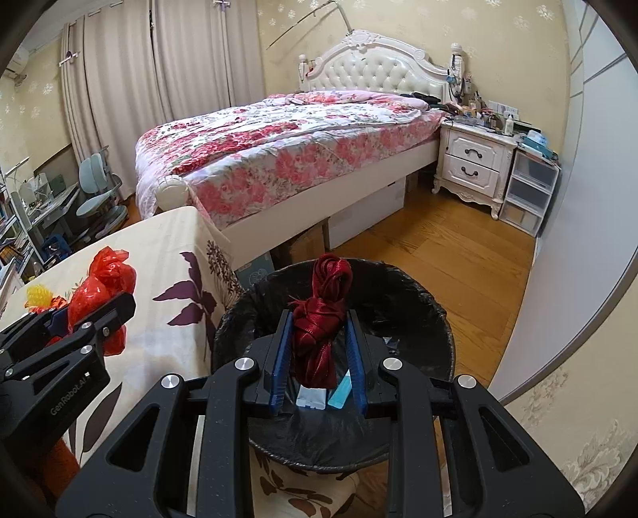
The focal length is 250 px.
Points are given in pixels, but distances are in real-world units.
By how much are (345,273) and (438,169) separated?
5.732 ft

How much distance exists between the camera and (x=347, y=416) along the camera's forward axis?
261 mm

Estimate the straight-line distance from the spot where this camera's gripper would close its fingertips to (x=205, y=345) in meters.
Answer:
0.156

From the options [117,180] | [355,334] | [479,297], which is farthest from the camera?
[117,180]

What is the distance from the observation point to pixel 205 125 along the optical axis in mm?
1251

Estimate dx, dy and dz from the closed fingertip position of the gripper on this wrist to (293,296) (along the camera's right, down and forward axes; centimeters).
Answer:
(-3.9, 1.8, 21.6)

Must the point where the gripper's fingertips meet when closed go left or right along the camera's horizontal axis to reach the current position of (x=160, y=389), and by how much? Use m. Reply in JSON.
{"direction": "left", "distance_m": 0.051}

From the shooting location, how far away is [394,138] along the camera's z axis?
3.548ft

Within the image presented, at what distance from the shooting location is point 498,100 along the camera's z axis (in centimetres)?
119.4

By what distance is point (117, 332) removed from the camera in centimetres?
10.7

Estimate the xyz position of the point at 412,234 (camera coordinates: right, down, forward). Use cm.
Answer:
(51.4, -12.8, 130.8)

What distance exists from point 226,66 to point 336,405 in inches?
131.37

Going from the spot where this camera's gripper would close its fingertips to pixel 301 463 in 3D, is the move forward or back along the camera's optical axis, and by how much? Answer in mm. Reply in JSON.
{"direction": "forward", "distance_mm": 27}

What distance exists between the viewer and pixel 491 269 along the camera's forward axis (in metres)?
1.043

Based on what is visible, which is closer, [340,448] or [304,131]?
[340,448]

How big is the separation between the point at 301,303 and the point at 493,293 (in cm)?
115.2

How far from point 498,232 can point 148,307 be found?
5.569 feet

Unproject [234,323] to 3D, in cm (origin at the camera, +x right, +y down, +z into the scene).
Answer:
(-10.6, 8.2, 28.4)

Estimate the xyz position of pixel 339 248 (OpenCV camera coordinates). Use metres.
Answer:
(0.101, -0.046, 1.255)

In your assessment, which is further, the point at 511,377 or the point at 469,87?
the point at 469,87

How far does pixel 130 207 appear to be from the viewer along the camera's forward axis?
207.9cm

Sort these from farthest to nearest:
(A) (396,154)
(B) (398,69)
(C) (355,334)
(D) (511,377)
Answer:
(B) (398,69)
(A) (396,154)
(D) (511,377)
(C) (355,334)

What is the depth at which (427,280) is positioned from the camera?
1042mm

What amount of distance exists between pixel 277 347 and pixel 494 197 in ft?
5.721

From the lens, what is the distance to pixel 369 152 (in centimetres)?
101.6

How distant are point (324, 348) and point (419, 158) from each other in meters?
1.539
